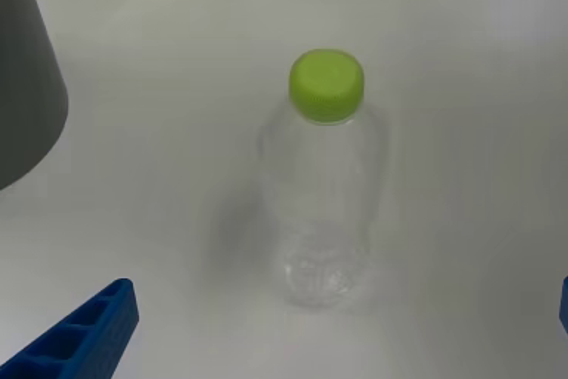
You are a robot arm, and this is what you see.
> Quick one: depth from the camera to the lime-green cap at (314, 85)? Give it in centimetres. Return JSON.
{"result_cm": 23}
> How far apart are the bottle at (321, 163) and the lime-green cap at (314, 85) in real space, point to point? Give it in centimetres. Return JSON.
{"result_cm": 4}
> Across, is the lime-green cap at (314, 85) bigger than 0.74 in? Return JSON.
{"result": true}
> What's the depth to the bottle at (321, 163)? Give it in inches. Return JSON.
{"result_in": 10}
